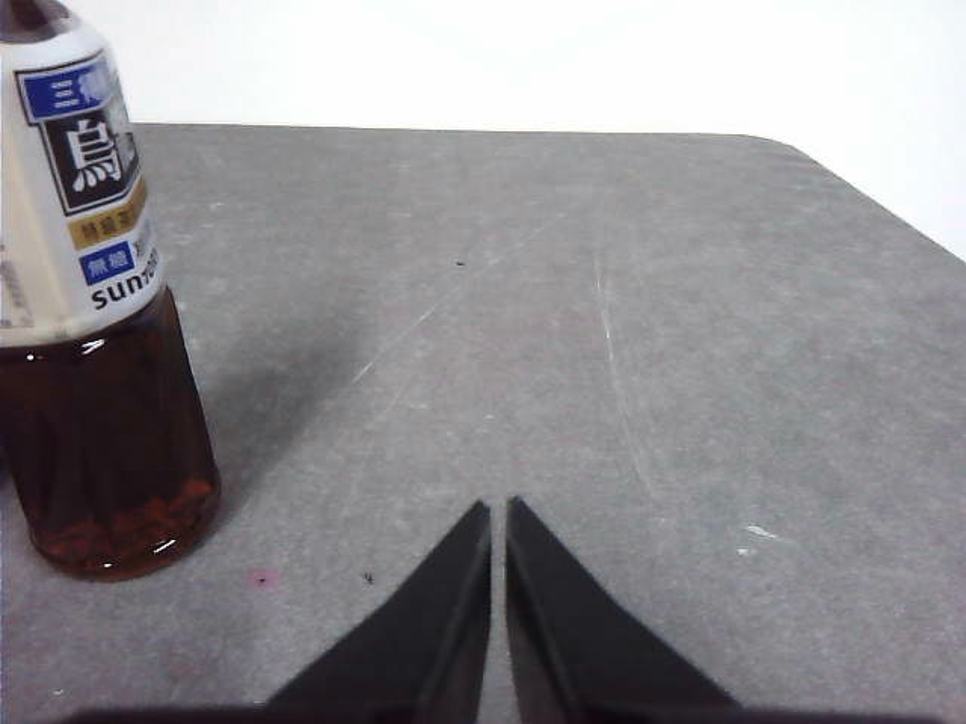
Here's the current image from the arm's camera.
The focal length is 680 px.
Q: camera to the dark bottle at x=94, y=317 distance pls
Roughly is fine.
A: 17 centimetres.
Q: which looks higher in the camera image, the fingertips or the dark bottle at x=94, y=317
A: The dark bottle at x=94, y=317.
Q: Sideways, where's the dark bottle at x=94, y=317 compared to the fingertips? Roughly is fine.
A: 10 centimetres to the left.
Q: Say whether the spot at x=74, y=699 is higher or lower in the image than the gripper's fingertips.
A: Lower.
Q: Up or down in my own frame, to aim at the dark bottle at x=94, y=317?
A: Up.
